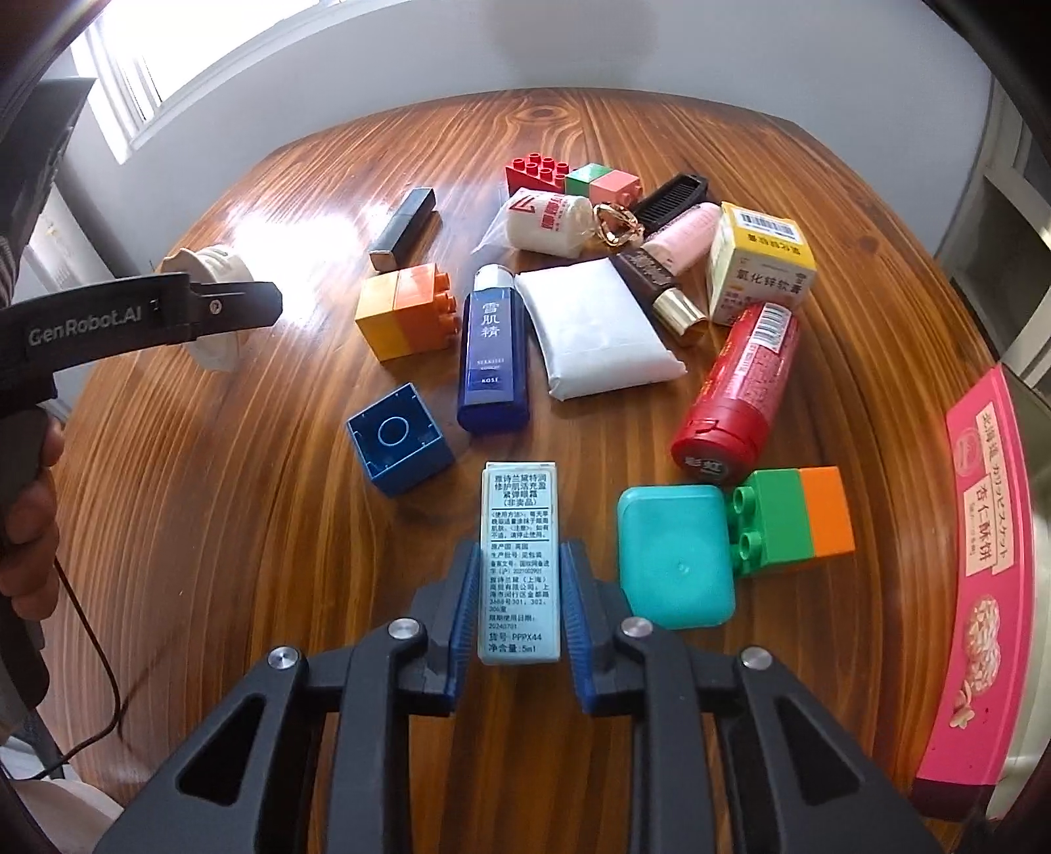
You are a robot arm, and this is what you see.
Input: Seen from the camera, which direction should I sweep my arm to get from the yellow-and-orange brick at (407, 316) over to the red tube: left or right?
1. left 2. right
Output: 2
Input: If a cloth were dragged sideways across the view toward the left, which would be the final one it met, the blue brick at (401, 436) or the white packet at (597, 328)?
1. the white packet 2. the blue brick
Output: 2
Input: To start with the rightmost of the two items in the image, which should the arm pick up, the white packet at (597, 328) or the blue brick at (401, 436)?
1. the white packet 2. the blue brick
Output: 1
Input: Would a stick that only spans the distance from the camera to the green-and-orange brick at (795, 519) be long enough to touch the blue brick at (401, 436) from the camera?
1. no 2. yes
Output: 1
